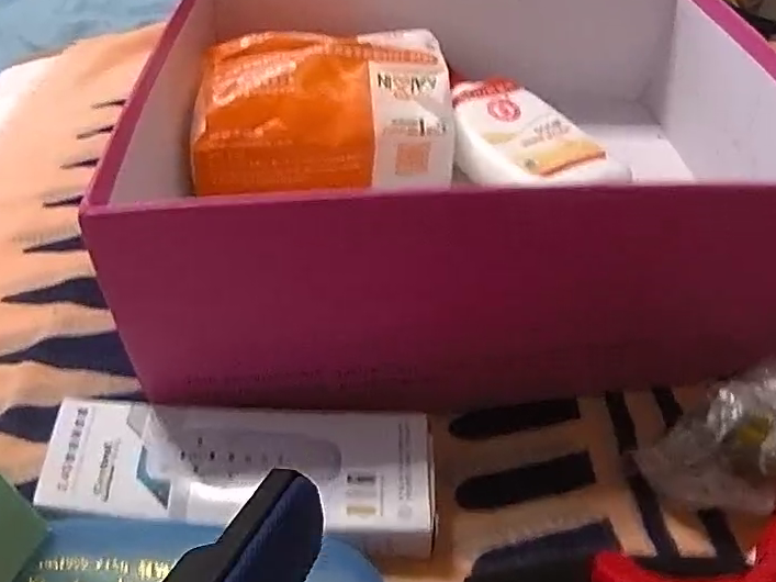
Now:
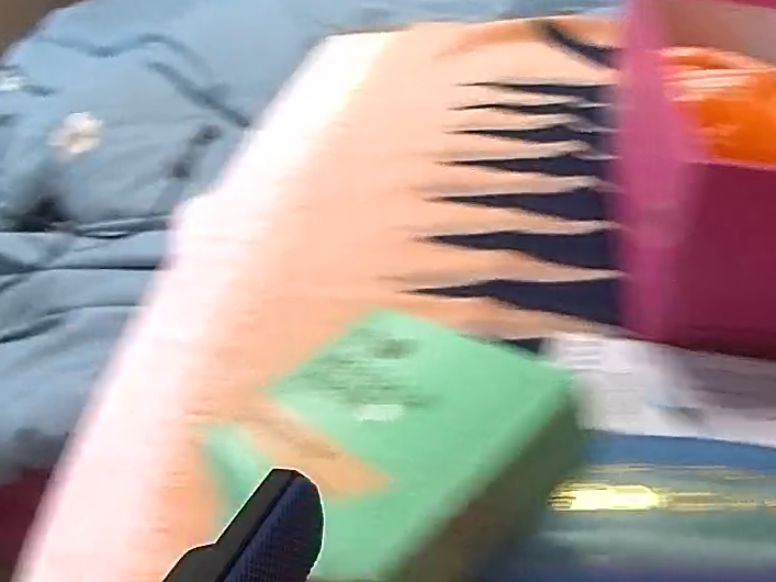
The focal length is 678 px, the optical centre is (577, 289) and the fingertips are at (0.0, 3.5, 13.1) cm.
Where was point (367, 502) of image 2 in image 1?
out of view
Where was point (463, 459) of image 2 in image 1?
out of view
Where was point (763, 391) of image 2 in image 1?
[264, 451]
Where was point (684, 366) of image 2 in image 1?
[167, 430]
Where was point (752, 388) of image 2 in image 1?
[249, 448]
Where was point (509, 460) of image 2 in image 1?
out of view
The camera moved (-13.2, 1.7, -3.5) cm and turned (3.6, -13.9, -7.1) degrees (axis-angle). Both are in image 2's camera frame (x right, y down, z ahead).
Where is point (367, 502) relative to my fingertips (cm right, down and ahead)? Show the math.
Same point in image 1: out of view, so can't triangulate
Estimated depth ~ 16.9 cm
Right of the camera ~ -5.6 cm
Down from the camera ~ 5.7 cm
From the fingertips = (right, down, depth) - fingertips = (-5.6, 5.7, 16.9) - (0.0, 3.5, 13.1) = (-5.6, 2.2, 3.8) cm
Between the fingers? no
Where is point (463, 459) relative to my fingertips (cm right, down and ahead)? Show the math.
Same point in image 1: out of view, so can't triangulate
Estimated depth ~ 17.7 cm
Right of the camera ~ -3.1 cm
Down from the camera ~ 4.6 cm
From the fingertips = (right, down, depth) - fingertips = (-3.1, 4.6, 17.7) - (0.0, 3.5, 13.1) = (-3.1, 1.1, 4.6) cm
Between the fingers? no
